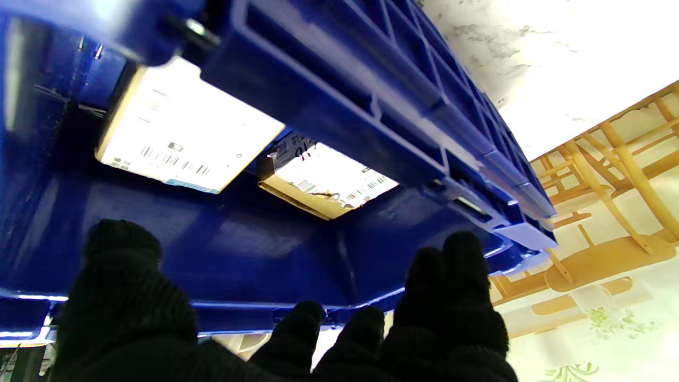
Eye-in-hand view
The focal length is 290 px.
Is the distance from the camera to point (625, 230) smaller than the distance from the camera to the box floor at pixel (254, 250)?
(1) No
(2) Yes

1

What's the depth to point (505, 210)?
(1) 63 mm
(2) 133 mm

2

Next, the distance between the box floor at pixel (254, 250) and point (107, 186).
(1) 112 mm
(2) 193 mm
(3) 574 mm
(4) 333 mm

1

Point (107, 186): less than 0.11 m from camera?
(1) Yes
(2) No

2

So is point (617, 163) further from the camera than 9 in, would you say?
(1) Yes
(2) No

1

